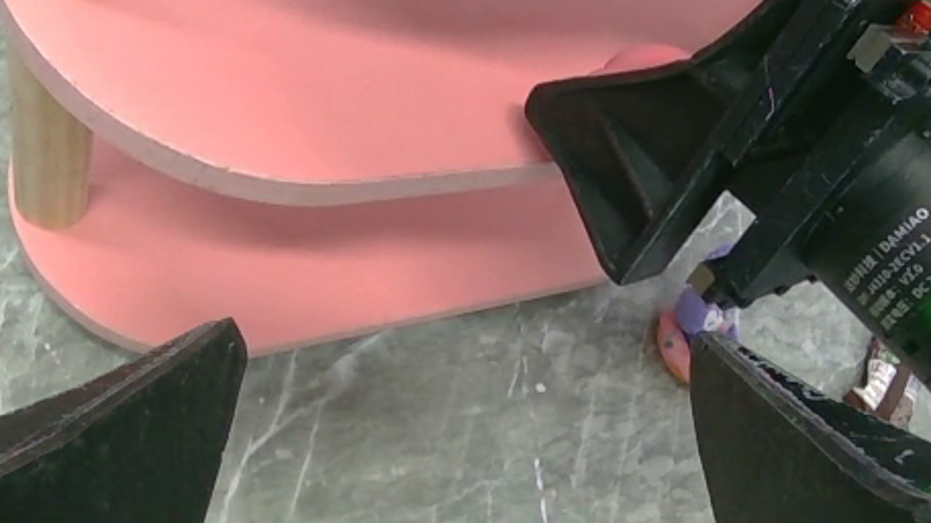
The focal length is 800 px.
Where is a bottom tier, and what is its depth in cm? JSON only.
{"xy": [162, 258], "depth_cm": 38.3}
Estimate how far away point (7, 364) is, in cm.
35.8
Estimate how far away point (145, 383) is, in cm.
11.1
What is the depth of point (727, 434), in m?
0.123
